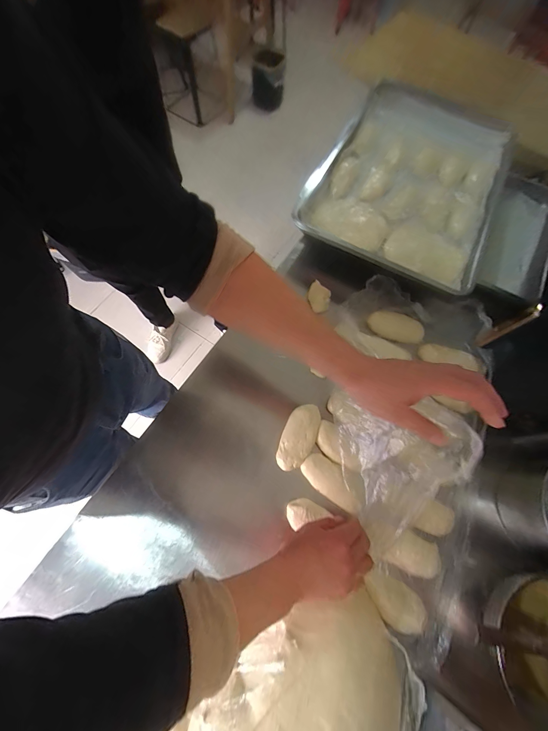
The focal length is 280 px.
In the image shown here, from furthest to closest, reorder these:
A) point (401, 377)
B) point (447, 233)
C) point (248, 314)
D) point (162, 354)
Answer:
point (162, 354) → point (447, 233) → point (248, 314) → point (401, 377)

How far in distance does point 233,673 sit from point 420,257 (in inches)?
31.01

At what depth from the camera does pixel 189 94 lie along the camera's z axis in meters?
2.079

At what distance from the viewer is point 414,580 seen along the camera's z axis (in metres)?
0.449

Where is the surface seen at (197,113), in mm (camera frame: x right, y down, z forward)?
(-582, -1913, 2110)

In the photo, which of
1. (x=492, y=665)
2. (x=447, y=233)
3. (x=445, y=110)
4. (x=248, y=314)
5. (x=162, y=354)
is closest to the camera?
(x=248, y=314)

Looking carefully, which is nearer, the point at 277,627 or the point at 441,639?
the point at 277,627

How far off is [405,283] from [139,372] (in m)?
0.660

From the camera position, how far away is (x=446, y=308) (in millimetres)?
664

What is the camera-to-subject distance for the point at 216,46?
1.831m

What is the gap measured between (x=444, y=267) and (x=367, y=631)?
25.80 inches

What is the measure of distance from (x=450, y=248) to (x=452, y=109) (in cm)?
53.5

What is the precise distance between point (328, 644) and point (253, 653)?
104mm

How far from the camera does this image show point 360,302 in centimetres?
62.7

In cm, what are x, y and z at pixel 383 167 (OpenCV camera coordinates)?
(26.4, -47.9, 67.3)

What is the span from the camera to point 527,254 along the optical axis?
81.2 centimetres

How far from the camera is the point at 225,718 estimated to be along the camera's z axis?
34.6cm

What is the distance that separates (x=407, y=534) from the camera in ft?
1.544

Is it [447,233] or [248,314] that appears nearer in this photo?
[248,314]

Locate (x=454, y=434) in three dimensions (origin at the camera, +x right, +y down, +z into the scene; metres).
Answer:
(0.229, 0.087, 0.353)

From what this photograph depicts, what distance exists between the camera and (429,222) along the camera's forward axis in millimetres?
627

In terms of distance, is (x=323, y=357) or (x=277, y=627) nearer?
(x=323, y=357)

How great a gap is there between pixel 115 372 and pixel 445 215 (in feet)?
2.599
